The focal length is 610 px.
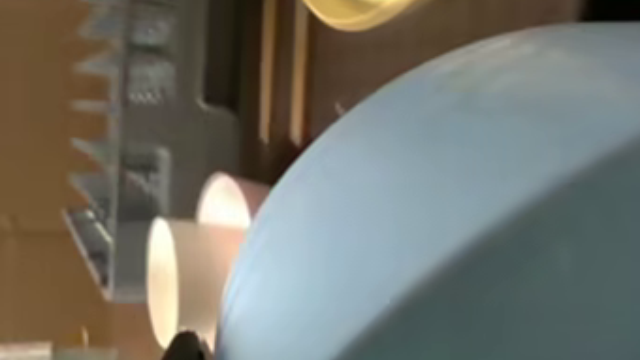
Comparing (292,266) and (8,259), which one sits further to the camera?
(8,259)

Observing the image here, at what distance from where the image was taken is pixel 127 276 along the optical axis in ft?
1.581

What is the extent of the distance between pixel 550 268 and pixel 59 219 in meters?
1.003

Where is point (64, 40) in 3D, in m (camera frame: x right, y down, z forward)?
(-0.432, -0.237, 0.974)

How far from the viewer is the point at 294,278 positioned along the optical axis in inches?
3.04

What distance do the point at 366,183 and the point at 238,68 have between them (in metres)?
0.420

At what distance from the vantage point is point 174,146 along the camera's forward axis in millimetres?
486

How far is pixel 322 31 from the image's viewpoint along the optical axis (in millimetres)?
354

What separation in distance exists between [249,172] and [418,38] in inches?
8.04

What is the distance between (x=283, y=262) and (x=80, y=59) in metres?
1.019

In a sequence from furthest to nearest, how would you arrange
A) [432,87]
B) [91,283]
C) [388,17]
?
[91,283] > [388,17] > [432,87]

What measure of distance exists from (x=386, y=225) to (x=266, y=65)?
370 mm

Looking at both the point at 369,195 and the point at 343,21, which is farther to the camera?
the point at 343,21

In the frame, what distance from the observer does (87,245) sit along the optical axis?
64.1cm

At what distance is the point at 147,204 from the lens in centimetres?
48.3

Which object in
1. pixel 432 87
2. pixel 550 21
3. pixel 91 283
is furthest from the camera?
pixel 91 283

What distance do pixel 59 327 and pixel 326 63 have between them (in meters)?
0.874

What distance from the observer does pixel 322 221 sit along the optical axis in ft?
0.263

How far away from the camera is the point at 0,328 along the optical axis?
969mm

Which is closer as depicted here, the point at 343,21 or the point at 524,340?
the point at 524,340

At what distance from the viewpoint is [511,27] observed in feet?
0.763

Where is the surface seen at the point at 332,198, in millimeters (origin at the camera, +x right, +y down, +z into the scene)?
(1, 2, 82)

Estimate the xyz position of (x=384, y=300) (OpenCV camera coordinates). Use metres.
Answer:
(0.006, 0.012, 0.062)
